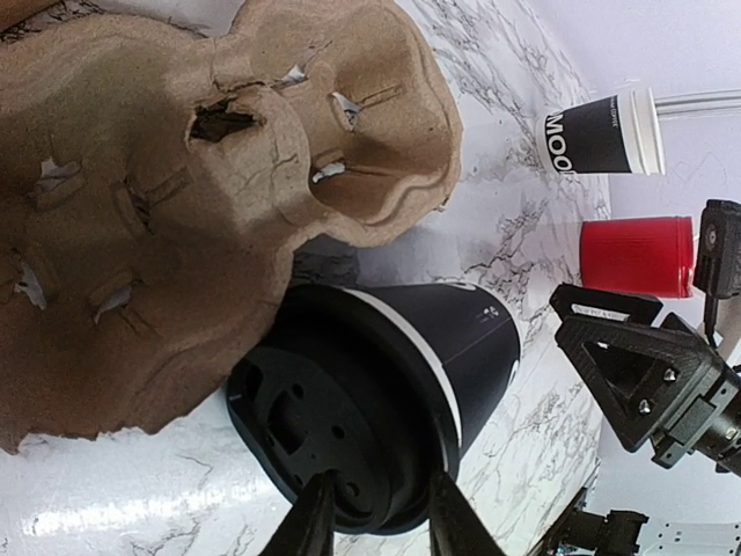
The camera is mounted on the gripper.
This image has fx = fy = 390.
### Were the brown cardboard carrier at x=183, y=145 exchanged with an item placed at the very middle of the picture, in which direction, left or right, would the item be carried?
left

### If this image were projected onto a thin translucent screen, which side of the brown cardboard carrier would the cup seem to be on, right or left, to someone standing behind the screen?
left

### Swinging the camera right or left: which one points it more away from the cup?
left

